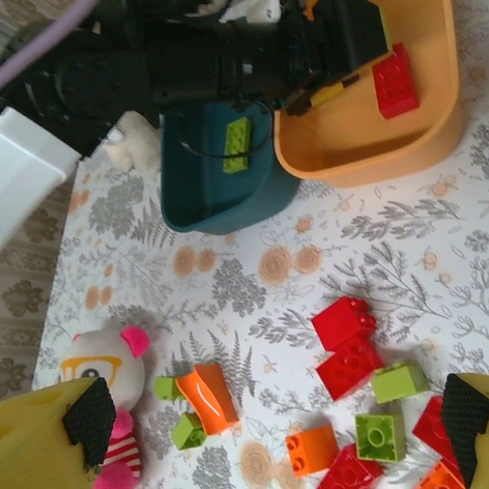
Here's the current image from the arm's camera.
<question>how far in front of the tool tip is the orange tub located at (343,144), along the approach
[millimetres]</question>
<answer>342 millimetres</answer>
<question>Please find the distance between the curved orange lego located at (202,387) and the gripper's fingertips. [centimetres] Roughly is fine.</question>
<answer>35 centimetres</answer>
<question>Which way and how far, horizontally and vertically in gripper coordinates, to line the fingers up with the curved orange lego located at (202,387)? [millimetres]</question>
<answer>left by 72 millimetres / down by 240 millimetres</answer>
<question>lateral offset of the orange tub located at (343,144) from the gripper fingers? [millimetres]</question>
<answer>right by 72 millimetres</answer>
